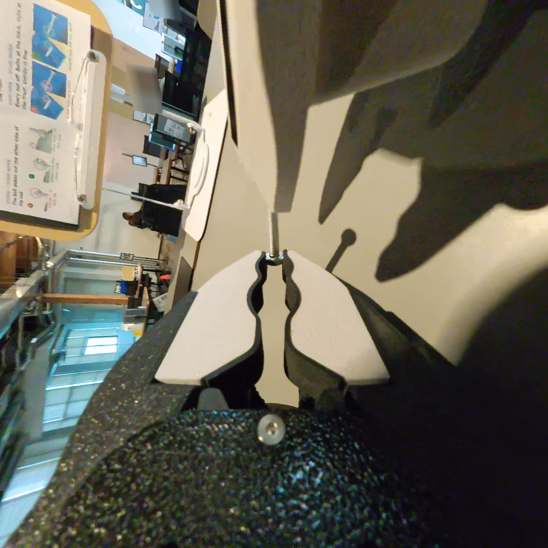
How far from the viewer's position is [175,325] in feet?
0.262

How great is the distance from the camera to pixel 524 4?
81 millimetres

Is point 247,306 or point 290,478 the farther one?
point 247,306

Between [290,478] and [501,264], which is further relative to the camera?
[501,264]

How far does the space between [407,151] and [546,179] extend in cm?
5.2

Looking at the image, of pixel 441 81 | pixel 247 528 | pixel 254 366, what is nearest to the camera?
pixel 247 528

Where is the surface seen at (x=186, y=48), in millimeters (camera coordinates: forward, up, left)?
(1894, 1854, 718)

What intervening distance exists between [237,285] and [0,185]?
453 mm

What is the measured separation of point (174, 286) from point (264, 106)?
495 mm

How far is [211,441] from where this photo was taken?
48mm

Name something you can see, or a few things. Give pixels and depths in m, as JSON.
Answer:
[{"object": "clipboard", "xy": [44, 118], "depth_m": 0.322}, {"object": "bolt", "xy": [272, 231], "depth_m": 0.114}]

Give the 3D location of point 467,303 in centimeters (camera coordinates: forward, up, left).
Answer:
(8.6, -1.1, -7.3)

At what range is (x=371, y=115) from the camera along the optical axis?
129mm

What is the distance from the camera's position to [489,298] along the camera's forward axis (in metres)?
0.081

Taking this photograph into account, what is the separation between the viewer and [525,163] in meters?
0.077

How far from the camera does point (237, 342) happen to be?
75 mm

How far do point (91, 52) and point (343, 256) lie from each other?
439 mm

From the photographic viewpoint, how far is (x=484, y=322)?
3.22 inches
